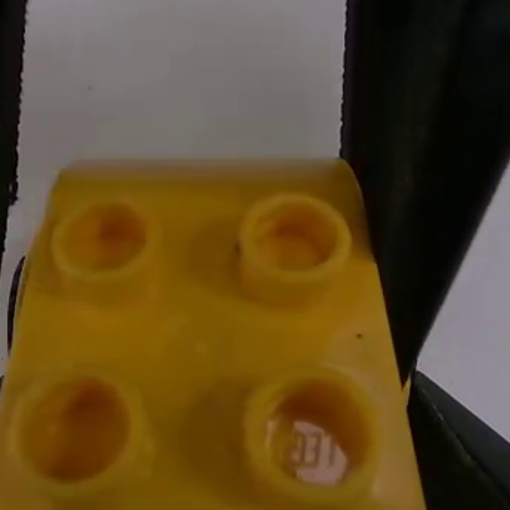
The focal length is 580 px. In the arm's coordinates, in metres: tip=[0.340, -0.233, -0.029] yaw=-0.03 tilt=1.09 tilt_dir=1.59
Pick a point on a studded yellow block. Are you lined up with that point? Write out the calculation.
Studded yellow block: at (194, 327)
Spot straight below the gripper: (206, 407)
Offset right in the picture ~ 0.002 m
Offset up in the picture ~ -0.004 m
Picture right, in the arm's axes = (cos(yaw), sin(yaw)) = (cos(-0.03), sin(-0.03)) = (1.000, -0.030)
Picture up, in the arm's axes = (-sin(yaw), cos(yaw)) = (0.030, 1.000)
Move = offset right * picture right + offset up * picture up = 0.002 * (1.000, -0.030) + (-0.004) * (0.030, 1.000) = (0.002, -0.004) m
Target = tip + move = (0.340, -0.233) + (0.002, -0.004) = (0.342, -0.237) m
Distance to move = sqrt(0.002**2 + (-0.004)**2) = 0.004 m
Lined up (within 0.02 m)? 0.004 < 0.02, so yes
